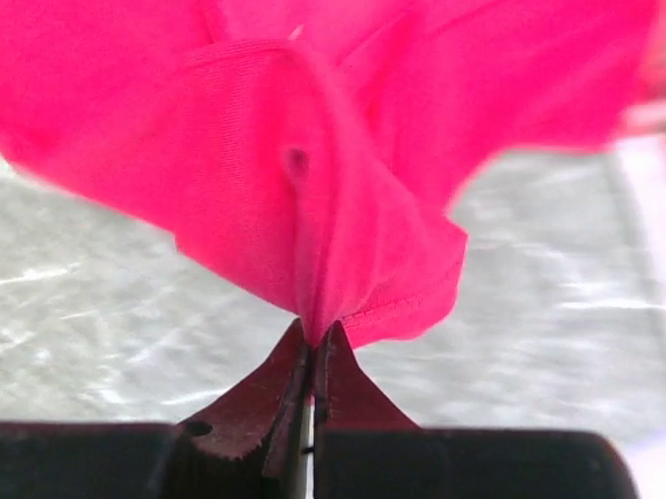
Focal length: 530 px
1. depth from camera for the spot at pixel [10, 289]
~9.7 inches
2. The spot at pixel [191, 303] from the spot at pixel [97, 28], distance?
~5.2 inches
3. Guess how far the spot at pixel [49, 16] is from the lens.
~7.9 inches
4. Is it more than 6.4 inches from the camera to the spot at pixel [191, 303]? Answer yes or no.
yes
5. distance the spot at pixel [409, 241] and the spot at pixel [112, 272]
~6.1 inches
